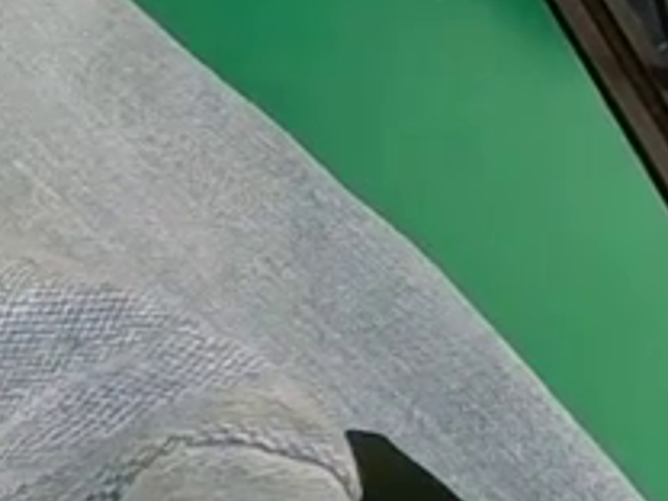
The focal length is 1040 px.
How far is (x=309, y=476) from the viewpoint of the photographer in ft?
0.287

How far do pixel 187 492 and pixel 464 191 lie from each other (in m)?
0.202

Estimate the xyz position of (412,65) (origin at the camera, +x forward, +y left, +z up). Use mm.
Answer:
(280, -19, 48)

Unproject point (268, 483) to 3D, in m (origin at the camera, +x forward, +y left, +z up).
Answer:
(0.082, 0.005, -0.019)

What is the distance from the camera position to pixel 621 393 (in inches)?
10.71

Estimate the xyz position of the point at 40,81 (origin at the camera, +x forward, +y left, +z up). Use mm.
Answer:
(242, 70, 40)

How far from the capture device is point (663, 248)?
0.284 m

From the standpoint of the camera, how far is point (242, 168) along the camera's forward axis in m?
0.248

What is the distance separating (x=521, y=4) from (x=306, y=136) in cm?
7.2

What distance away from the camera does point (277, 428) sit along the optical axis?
0.308 ft

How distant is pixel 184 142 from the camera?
24.7 cm

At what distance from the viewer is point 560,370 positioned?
26.9cm

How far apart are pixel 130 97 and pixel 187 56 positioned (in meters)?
0.020

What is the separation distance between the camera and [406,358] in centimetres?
23.9

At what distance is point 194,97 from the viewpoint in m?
0.252

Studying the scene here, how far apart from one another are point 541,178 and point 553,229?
0.046ft
